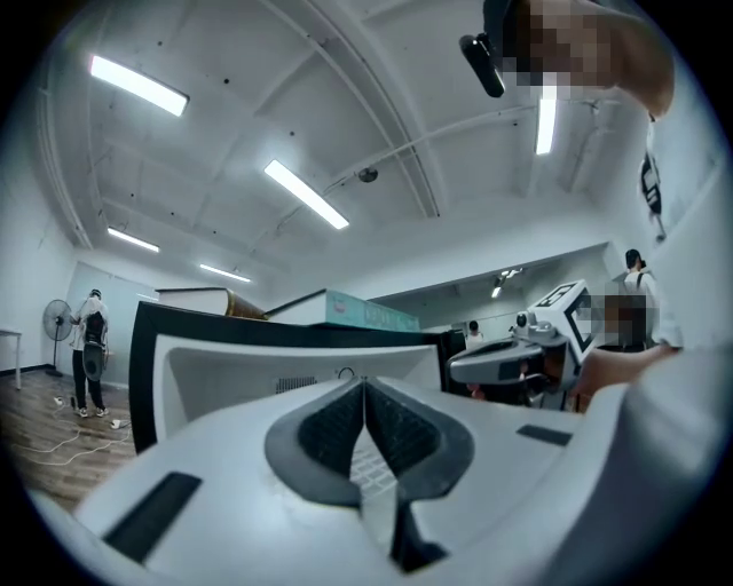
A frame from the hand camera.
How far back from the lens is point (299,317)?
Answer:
0.18 m
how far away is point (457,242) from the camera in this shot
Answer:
2.51 m
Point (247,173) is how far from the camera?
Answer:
1.94 m
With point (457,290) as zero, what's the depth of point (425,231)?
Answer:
-1.43 m
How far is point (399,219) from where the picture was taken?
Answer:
3.04 m
